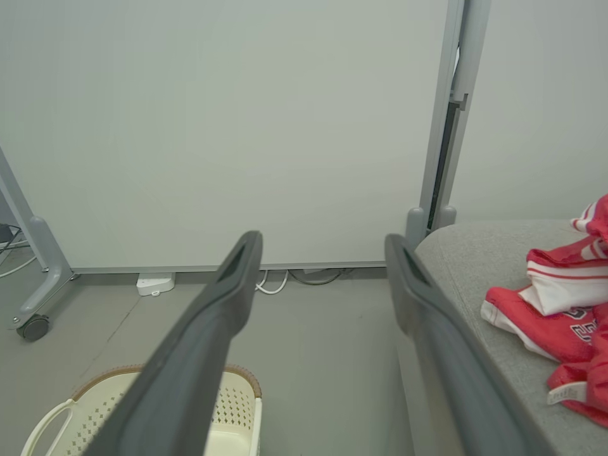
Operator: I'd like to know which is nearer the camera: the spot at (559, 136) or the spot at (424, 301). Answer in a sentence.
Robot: Out of the spot at (559, 136) and the spot at (424, 301), closest to the camera is the spot at (424, 301).
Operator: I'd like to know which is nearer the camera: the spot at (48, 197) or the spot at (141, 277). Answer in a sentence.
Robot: Out of the spot at (48, 197) and the spot at (141, 277), closest to the camera is the spot at (48, 197).
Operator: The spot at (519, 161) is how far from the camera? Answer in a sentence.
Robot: Along the camera's viewing axis, the spot at (519, 161) is 0.661 m out.
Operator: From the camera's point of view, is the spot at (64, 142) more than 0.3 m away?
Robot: Yes
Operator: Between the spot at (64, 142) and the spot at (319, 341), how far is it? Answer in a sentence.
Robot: The vector from the spot at (319, 341) to the spot at (64, 142) has a length of 0.717 m.
